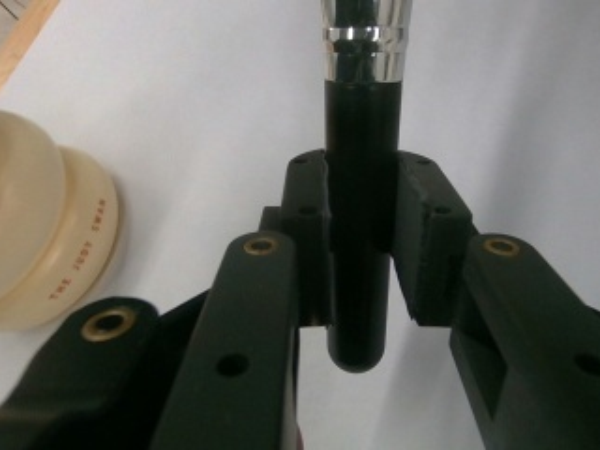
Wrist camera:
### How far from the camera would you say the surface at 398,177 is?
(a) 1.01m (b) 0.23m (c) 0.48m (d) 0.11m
d

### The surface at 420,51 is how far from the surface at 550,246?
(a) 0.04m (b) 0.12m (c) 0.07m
b

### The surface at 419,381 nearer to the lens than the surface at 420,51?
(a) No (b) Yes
b

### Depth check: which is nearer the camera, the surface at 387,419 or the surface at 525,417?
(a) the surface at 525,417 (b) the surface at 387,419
a

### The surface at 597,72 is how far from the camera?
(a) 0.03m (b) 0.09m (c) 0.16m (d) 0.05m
c

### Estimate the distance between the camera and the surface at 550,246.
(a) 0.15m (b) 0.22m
a

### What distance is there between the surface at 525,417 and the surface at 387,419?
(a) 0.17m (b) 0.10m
b

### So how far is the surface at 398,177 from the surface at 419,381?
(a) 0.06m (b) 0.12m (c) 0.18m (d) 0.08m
d

